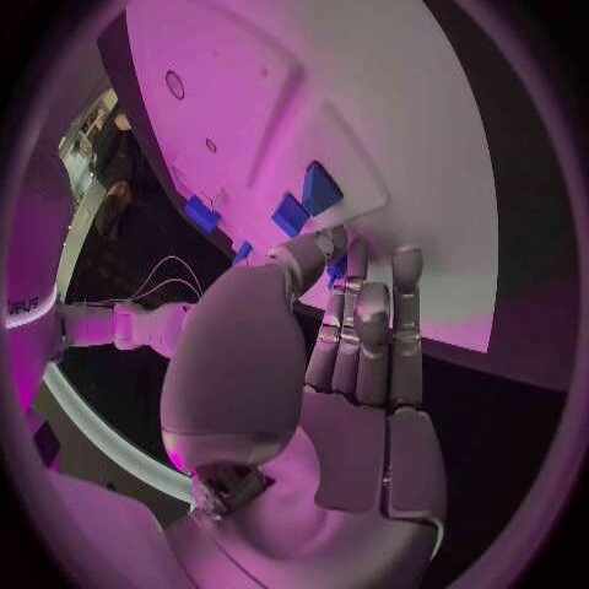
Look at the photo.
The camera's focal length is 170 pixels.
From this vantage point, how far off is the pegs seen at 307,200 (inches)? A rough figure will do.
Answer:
3 in from the camera.
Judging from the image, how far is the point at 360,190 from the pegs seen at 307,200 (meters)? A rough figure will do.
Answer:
Roughly 0.03 m.
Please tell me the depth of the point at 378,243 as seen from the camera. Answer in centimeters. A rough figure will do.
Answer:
It's about 11 cm away.
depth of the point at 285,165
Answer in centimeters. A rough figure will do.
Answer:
Looks like 10 cm.
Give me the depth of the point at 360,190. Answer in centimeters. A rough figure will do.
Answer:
The depth is 8 cm.
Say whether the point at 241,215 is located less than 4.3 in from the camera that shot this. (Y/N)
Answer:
N
